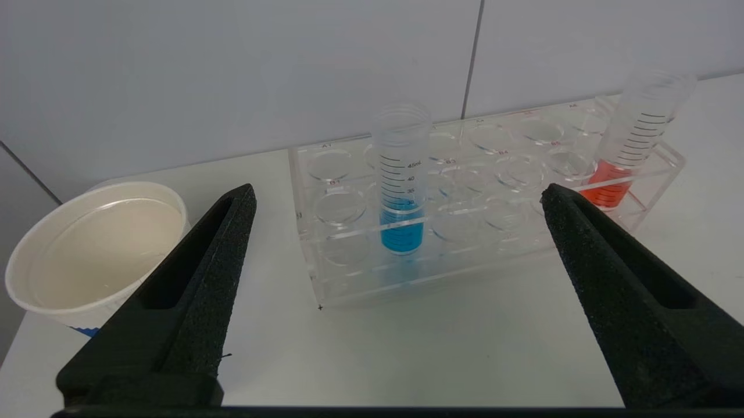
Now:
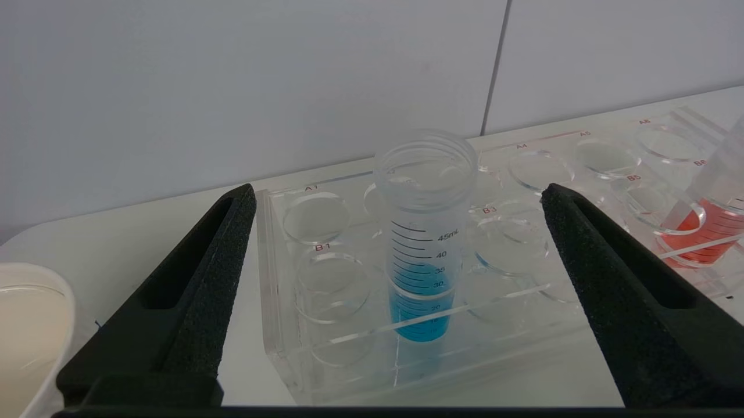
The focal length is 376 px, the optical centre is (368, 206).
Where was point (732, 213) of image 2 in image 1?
[620, 168]
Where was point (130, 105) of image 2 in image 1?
[187, 85]
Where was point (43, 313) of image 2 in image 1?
[149, 220]
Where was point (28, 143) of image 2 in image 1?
[110, 113]
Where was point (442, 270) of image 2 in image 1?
[412, 191]
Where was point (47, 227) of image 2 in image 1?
[114, 182]
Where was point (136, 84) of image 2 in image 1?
[194, 69]
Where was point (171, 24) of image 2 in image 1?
[224, 25]
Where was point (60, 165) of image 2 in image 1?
[130, 131]
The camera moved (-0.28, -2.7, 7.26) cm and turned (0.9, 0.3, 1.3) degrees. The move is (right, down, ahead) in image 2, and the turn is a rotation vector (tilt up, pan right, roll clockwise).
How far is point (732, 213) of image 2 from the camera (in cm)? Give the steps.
Match in image 1: (620, 168)
Lens distortion: small
With the camera's turn undone = (620, 168) rotated by (-0.9, -0.3, -1.3) degrees = (616, 168)
Shift in x = 616 - 732 = -116 px
Pixels from centre = 616 - 368 = 248 px
Depth = (focal length · move right - pixels from centre · move ahead) / shift = (376 · (-0.28) - 248 · 7.26) / (-116) = (-105.28 - 1800.48) / (-116) = -1905.76 / (-116) = 16.4 cm
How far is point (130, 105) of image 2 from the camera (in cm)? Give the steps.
Match in image 1: (187, 85)
Lens distortion: small
With the camera's turn undone = (187, 85) rotated by (-0.9, -0.3, -1.3) degrees = (183, 95)
Shift in x = 183 - 130 = 53 px
Pixels from centre = 183 - 368 = -185 px
Depth = (focal length · move right - pixels from centre · move ahead) / shift = (376 · (-0.28) - (-185) · 7.26) / 53 = (-105.28 - (-1343.1)) / 53 = 1237.82 / 53 = 23.4 cm
